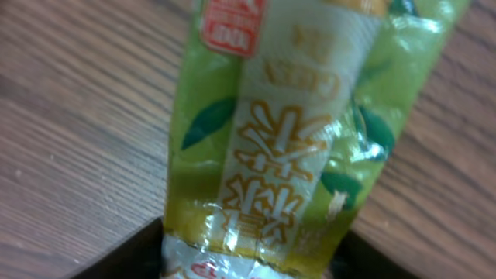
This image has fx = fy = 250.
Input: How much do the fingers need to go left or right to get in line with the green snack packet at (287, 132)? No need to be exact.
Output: 1 cm to the right.
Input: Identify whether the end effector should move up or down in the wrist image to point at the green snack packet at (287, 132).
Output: Up.
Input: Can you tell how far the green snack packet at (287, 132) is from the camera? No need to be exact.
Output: 6 cm.
